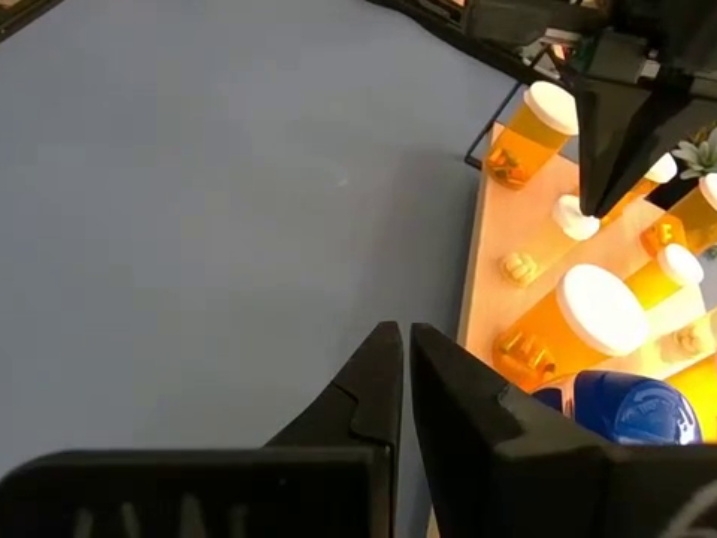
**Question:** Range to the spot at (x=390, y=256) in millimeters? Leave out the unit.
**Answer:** 342

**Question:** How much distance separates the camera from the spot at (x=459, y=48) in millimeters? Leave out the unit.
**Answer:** 549

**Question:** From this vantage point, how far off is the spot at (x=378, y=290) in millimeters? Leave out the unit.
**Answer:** 322

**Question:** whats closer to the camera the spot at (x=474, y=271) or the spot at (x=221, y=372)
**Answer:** spot at (x=221, y=372)

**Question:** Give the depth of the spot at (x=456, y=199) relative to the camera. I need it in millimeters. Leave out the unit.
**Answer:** 404

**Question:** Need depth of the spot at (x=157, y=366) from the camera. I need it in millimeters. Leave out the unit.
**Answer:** 240

